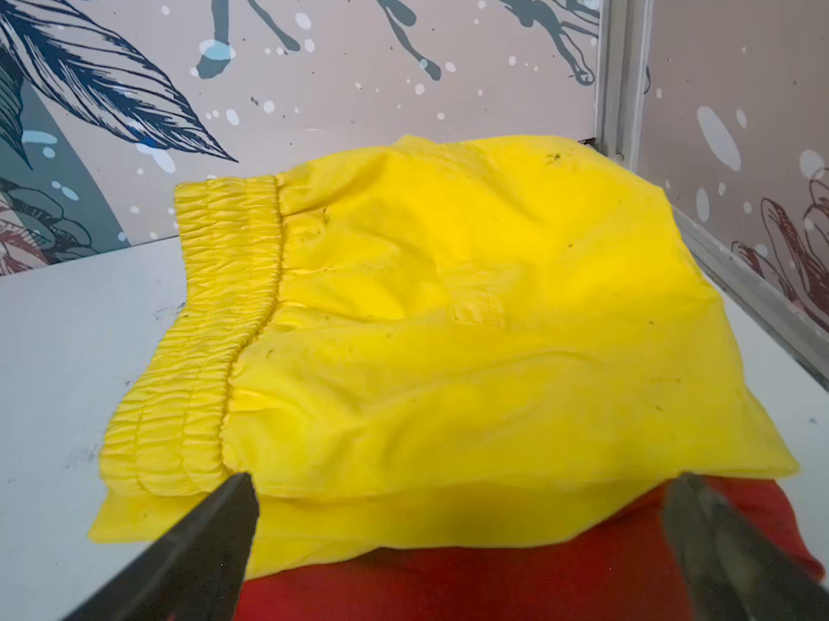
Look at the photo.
**Question:** Quick one: is the yellow shorts under 6 in wide? Yes or no?
**Answer:** no

